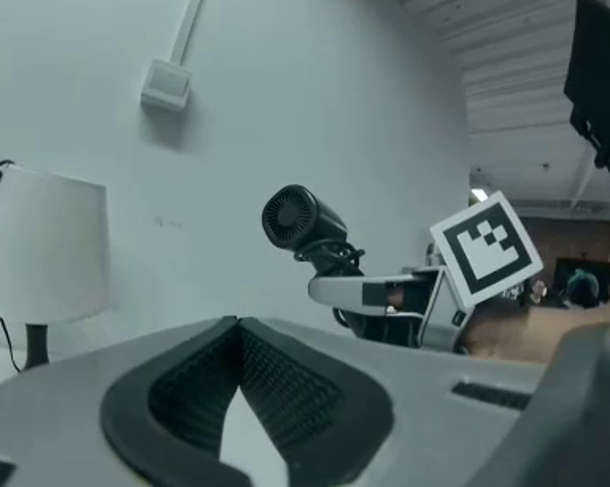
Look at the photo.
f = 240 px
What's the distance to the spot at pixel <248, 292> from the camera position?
About 57.1 centimetres.
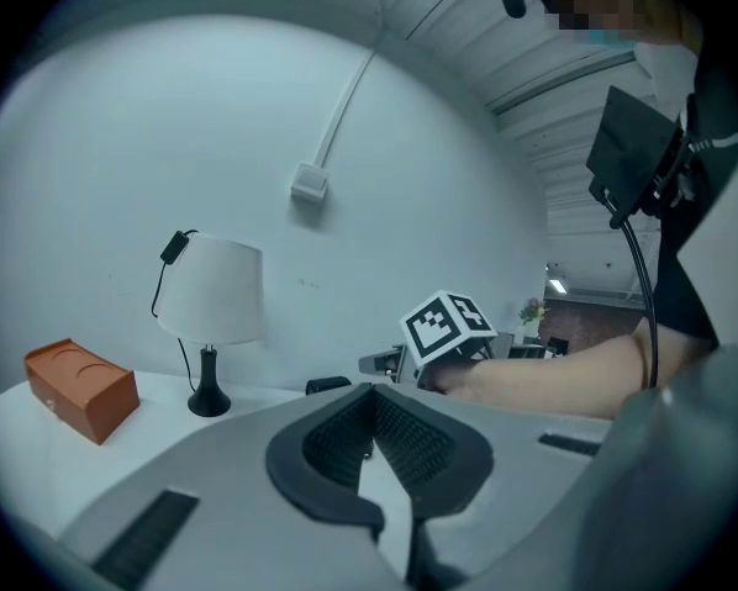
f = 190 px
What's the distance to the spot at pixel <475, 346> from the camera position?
About 19.9 centimetres.
